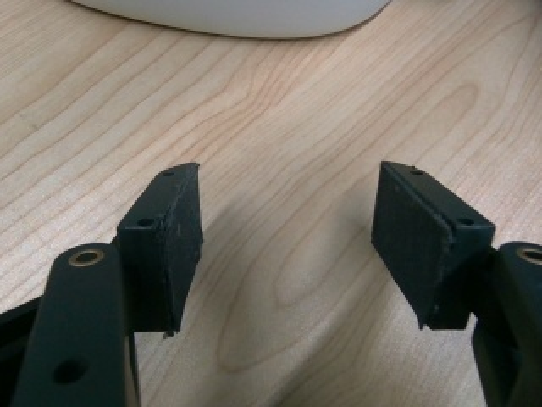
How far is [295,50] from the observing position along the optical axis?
0.463ft

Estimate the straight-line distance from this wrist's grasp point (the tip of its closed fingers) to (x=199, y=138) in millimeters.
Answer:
36

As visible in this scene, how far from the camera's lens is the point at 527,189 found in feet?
0.379

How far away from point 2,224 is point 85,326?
81mm

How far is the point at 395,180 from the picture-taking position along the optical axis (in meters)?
0.089

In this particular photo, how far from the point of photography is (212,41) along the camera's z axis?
0.143m

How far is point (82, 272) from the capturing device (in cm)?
6.4

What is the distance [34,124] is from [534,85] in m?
0.179

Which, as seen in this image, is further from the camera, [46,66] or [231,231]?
[46,66]

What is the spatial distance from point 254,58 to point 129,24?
0.055 meters

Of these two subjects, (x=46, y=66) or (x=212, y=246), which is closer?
(x=212, y=246)

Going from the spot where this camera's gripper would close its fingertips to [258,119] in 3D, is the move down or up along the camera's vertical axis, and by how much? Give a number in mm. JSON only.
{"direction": "up", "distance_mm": 24}

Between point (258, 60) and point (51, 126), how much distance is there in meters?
0.078

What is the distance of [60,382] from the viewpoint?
47 millimetres

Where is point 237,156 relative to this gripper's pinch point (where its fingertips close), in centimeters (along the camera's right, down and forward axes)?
(-1.4, -1.1, 1.3)

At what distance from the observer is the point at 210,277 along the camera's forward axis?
10.4 cm

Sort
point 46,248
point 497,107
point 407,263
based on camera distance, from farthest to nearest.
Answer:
point 497,107
point 46,248
point 407,263

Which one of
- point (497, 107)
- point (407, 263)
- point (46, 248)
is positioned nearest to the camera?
point (407, 263)

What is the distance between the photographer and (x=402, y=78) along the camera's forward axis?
0.443 ft

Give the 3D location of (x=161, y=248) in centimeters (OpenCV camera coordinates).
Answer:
(-2.1, 0.9, 7.0)

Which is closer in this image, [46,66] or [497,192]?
[497,192]

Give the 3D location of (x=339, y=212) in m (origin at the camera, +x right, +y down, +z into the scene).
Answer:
(0.021, 0.003, 0.112)

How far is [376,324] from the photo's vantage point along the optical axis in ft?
0.323

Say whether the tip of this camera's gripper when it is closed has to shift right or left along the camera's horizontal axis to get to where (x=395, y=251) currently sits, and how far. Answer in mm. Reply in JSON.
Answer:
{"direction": "right", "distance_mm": 28}

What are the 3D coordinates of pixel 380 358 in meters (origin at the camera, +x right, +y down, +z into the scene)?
(0.028, 0.040, 0.095)

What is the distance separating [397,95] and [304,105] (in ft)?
0.111

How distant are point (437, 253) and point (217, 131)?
0.266 feet
